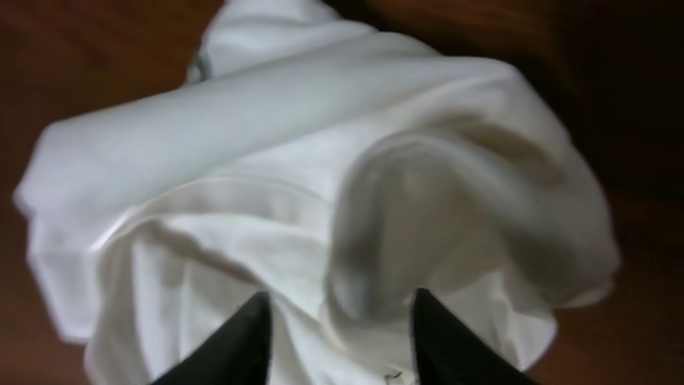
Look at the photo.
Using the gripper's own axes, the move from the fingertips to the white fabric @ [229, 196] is 0.042 meters left, 0.014 meters up and 0.048 meters forward.
